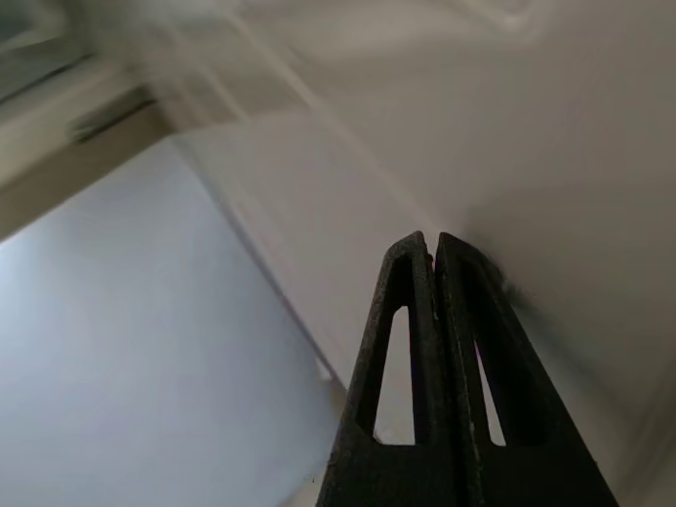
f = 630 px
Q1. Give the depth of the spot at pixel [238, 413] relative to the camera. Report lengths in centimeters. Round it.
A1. approximately 89 cm

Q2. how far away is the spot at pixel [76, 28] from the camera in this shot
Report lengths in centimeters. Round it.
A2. approximately 58 cm

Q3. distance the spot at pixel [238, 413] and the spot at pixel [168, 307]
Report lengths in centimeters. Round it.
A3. approximately 25 cm

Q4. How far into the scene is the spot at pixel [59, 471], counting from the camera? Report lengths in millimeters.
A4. approximately 700 mm

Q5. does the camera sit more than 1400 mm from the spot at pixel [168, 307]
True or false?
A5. false

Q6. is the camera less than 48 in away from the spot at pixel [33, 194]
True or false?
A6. true

